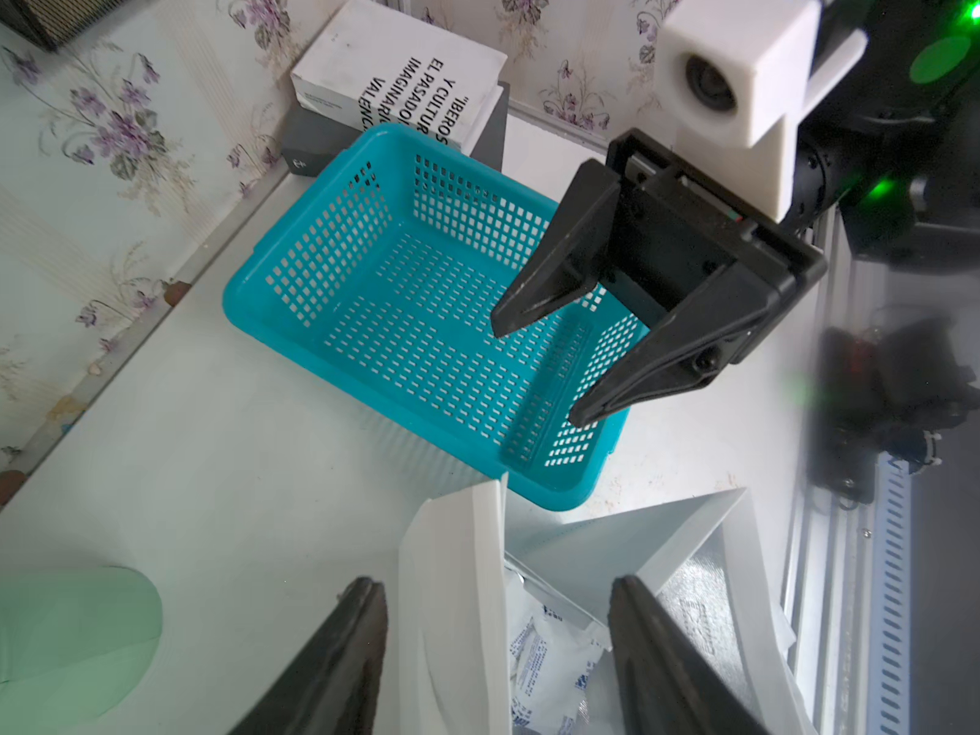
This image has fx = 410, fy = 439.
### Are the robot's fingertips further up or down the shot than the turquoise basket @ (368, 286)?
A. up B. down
B

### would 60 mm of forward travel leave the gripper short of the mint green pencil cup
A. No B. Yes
B

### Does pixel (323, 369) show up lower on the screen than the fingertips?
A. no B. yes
A

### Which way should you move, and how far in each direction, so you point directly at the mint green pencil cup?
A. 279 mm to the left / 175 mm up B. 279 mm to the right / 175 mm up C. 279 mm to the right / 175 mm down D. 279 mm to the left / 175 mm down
D

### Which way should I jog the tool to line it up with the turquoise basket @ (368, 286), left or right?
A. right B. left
B

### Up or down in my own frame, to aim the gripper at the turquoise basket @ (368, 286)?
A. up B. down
B

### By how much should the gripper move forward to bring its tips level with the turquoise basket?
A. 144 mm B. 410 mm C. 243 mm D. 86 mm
B

